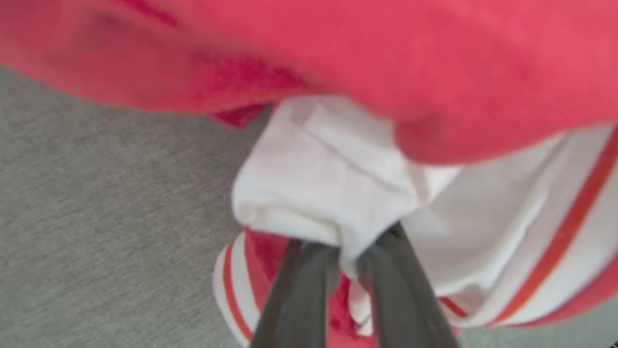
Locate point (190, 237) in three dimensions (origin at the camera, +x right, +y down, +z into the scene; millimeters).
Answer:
(-36, 19, 124)

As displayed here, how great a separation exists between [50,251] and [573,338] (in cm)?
22.8

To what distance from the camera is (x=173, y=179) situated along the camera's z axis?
4.67 inches

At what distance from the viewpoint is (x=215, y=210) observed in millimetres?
124

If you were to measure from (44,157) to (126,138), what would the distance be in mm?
22

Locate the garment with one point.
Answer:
[319, 180]

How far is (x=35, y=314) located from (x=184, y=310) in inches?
1.61

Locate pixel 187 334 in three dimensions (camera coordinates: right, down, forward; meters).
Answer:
(-0.038, 0.050, 0.132)

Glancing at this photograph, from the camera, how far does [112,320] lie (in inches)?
4.96

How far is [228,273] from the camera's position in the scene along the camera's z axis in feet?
0.420

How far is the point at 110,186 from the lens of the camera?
116mm

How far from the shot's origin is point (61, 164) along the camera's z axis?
0.370ft

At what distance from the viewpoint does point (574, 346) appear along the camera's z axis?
0.630 feet

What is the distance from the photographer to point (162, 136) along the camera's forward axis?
0.115 metres
